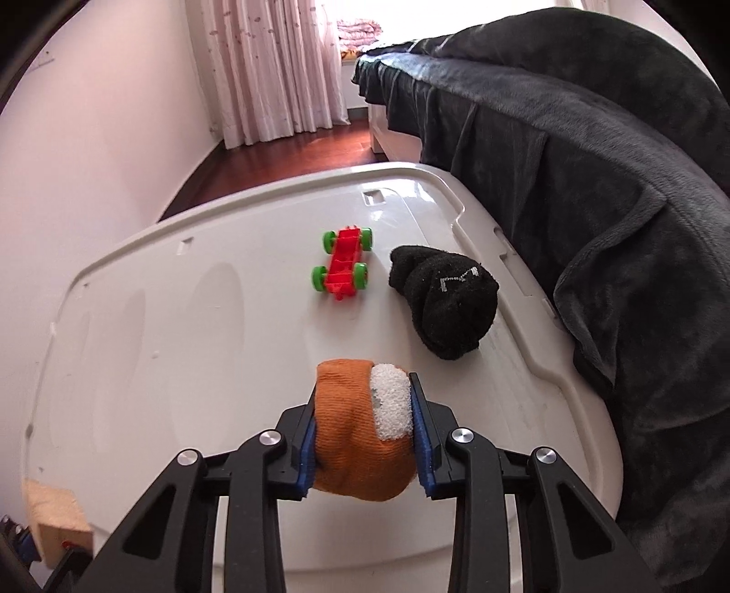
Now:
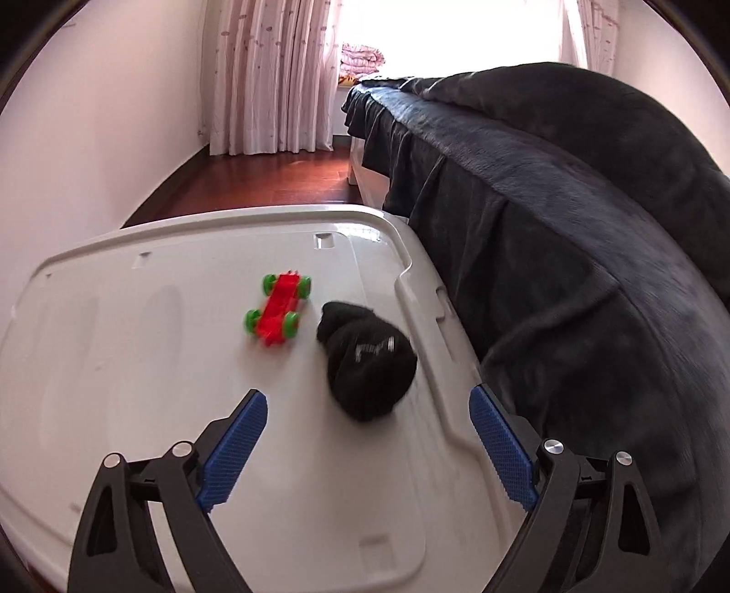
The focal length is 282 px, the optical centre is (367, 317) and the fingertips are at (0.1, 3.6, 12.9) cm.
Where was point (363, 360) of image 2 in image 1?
[450, 290]
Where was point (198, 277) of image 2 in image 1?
[250, 249]
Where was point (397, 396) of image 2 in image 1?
[486, 326]
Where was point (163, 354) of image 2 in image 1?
[227, 327]
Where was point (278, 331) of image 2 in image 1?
[350, 283]
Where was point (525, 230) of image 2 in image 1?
[571, 161]
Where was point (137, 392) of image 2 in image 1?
[204, 371]
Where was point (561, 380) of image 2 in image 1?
[627, 301]
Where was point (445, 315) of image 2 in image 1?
[506, 253]
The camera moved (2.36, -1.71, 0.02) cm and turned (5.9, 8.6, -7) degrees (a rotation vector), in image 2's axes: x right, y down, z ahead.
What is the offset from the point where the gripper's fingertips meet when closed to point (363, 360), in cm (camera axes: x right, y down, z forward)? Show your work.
Match in image 1: (450, 290)
Lens distortion: too large to triangulate
Depth: about 14.5 cm
Right of the camera = (x - centre x) * depth / focal length = (363 - 367) * 14.5 / 282 = -0.2 cm
Down from the camera = (y - centre y) * depth / focal length = (360 - 317) * 14.5 / 282 = 2.2 cm
From the fingertips = (right, down, depth) - fingertips = (-0.2, 2.2, 14.5) - (0.1, 3.6, 12.9) = (-0.3, -1.4, 1.6) cm
Between the fingers? no
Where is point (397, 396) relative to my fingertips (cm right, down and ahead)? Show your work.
Match in image 1: (486, 326)
Lens distortion: too large to triangulate
Depth: about 15.0 cm
Right of the camera = (x - centre x) * depth / focal length = (397 - 367) * 15.0 / 282 = 1.6 cm
Down from the camera = (y - centre y) * depth / focal length = (396 - 317) * 15.0 / 282 = 4.2 cm
From the fingertips = (right, down, depth) - fingertips = (1.6, 4.2, 15.0) - (0.1, 3.6, 12.9) = (1.5, 0.6, 2.1) cm
Between the fingers? no
